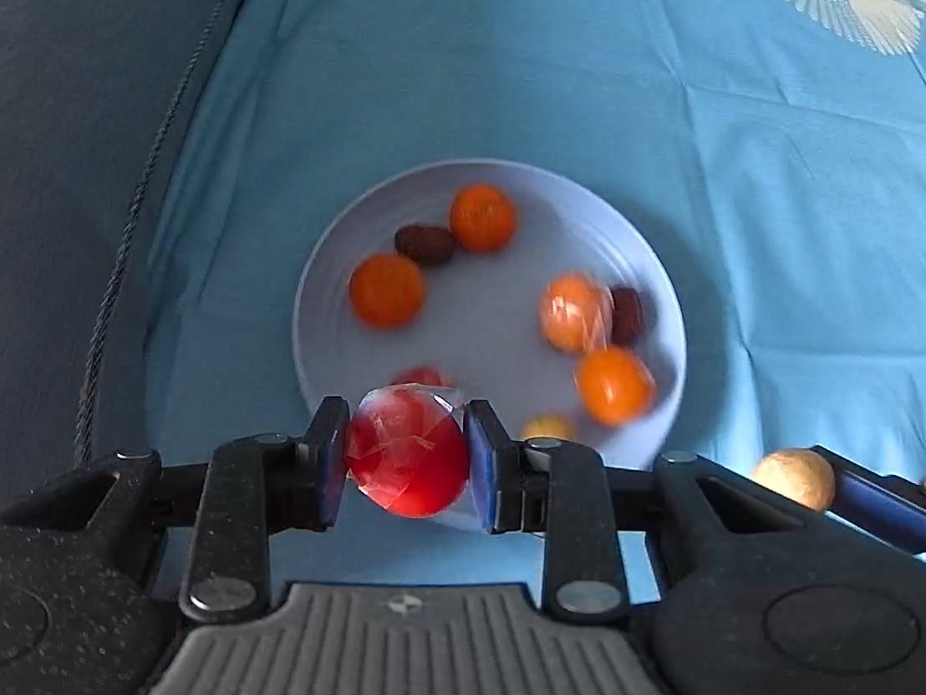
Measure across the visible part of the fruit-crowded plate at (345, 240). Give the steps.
Actual size ≈ 20.1 cm
Edge pixels: (305, 265), (686, 337)
Size in the image = √((686 - 305)² + (337 - 265)²) = 388 px
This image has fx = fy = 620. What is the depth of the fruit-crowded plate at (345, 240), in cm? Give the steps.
Depth = focal length · actual size / size in the image = 620 · 20.1 / 388 = 32.1 cm
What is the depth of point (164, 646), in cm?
5.0
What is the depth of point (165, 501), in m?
0.089
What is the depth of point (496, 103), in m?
0.410
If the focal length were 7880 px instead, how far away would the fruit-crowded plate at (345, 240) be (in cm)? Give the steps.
Depth = focal length · actual size / size in the image = 7880 · 20.1 / 388 = 408.2 cm
